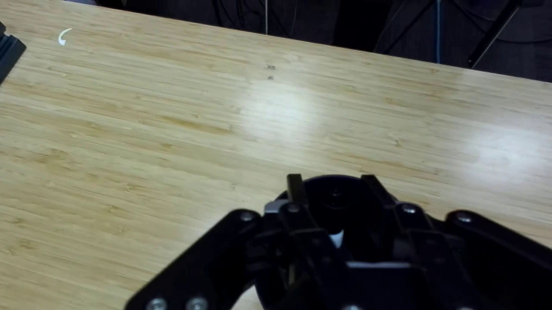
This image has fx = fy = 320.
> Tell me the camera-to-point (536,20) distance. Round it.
about 134 cm
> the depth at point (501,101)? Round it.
about 33 cm
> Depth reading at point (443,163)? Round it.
about 30 cm
